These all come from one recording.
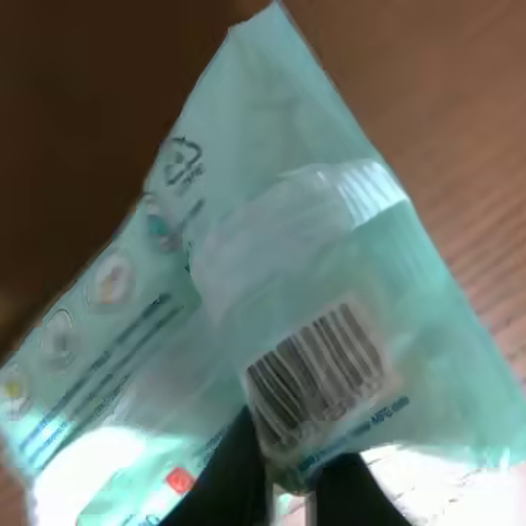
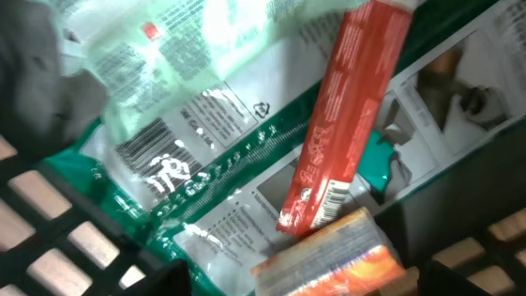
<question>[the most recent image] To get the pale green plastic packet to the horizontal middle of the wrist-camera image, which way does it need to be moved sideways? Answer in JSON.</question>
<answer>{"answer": "right"}</answer>
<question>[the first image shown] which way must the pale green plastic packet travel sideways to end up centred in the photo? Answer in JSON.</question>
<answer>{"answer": "left"}</answer>
